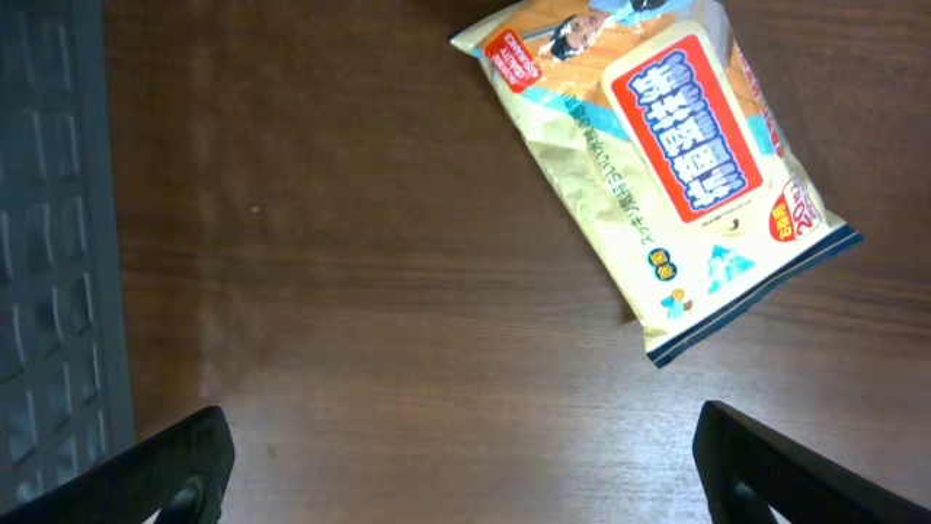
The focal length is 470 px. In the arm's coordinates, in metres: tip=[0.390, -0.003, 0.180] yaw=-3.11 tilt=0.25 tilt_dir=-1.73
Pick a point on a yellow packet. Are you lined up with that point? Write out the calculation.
Yellow packet: at (621, 77)
Going straight down, the gripper lands at: (450, 253)
Offset right in the image ≈ 0.084 m
Offset up in the image ≈ 0.095 m
Image right, in the arm's axes = (cos(yaw), sin(yaw)) = (cos(-3.11), sin(-3.11)) = (-1.000, -0.032)
Image up, in the arm's axes = (-sin(yaw), cos(yaw)) = (0.032, -1.000)
Move = offset right × image right + offset up × image up = 0.084 × (-1.000, -0.032) + 0.095 × (0.032, -1.000) = (-0.081, -0.098) m
Target = tip + move = (0.390, -0.003) + (-0.081, -0.098) = (0.309, -0.101) m
Distance to move = √((-0.081)² + (-0.098)²) = 0.127 m
Lined up (within 0.02 m)? 0.127 ≥ 0.02, so no
